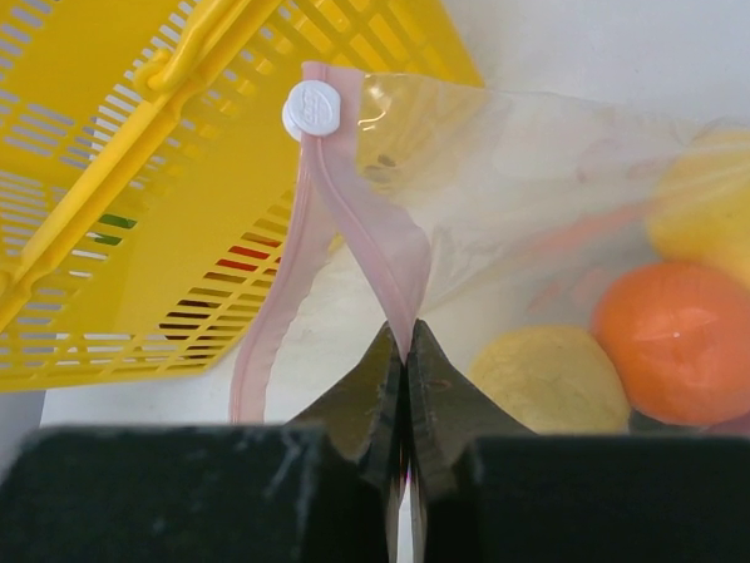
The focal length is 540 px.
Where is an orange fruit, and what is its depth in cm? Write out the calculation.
Location: (685, 339)
Endpoints: (648, 266), (731, 419)
Apparent size = sqrt((731 - 648)^2 + (419 - 266)^2) = 174 px
True size: about 7.8 cm
Distance = focal length * true size / apparent size = 540 * 7.8 / 174 = 24.2 cm
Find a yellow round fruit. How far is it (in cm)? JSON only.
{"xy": [547, 381], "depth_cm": 24.3}
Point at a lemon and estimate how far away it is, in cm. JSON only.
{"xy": [730, 218], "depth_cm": 26.7}
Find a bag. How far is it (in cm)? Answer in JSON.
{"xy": [580, 201], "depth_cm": 35.7}
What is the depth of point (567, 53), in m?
0.41
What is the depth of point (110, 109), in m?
0.56
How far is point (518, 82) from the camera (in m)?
0.43
